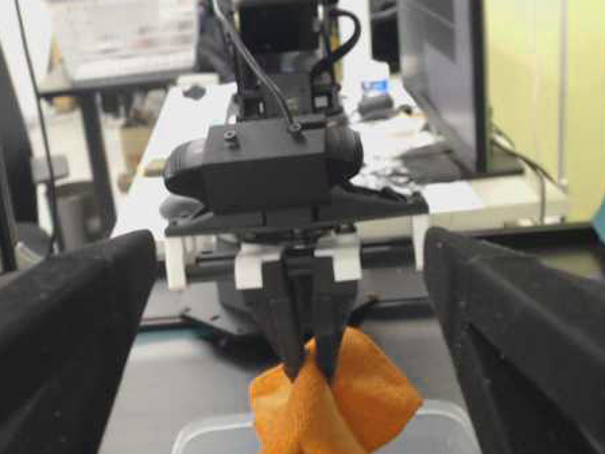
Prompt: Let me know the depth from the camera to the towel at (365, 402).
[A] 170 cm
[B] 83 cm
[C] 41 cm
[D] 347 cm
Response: C

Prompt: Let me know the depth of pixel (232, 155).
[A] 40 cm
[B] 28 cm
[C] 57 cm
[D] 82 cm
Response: A

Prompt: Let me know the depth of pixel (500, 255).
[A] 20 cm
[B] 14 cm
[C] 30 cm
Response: B

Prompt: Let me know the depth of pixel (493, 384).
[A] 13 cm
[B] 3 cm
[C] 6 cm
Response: A

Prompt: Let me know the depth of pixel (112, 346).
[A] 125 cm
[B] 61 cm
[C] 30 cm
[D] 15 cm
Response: D

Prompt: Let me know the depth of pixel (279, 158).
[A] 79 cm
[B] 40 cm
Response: B

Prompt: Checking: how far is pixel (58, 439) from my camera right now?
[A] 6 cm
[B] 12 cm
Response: B

